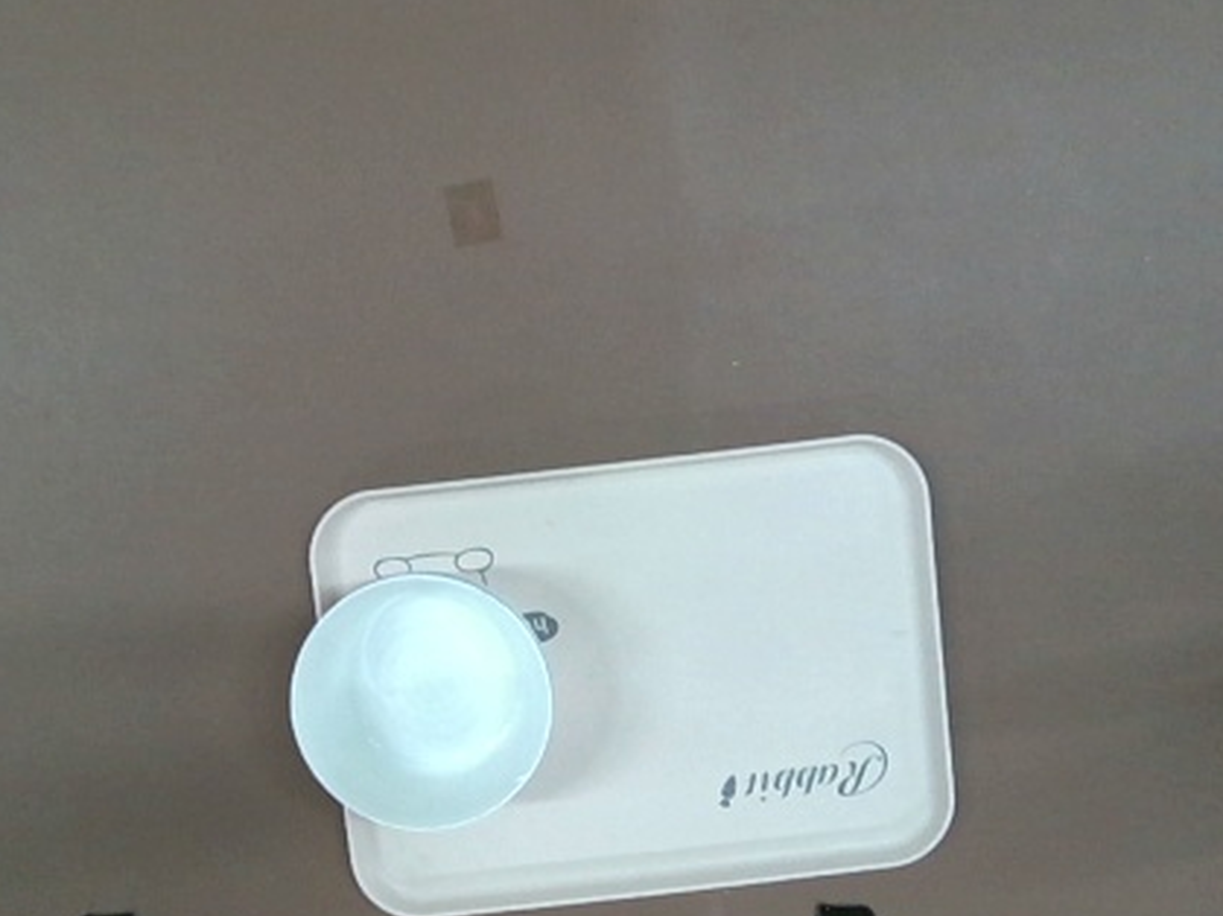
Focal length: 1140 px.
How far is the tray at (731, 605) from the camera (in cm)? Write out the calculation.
Physical span ≈ 22.0 cm
Edge pixels: (611, 463), (660, 890)
Apparent span = sqrt((660 - 611)^2 + (890 - 463)^2) = 430 px
Depth = focal length * physical span / apparent span = 1140 * 22.0 / 430 = 58.3 cm
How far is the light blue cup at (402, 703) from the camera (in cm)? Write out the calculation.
Physical span ≈ 11.8 cm
Edge pixels: (293, 703), (550, 703)
Apparent span = 550 - 293 = 257 px
Depth = focal length * physical span / apparent span = 1140 * 11.8 / 257 = 52.3 cm
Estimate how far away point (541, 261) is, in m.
0.553
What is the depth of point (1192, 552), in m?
0.565
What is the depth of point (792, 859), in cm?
57.7
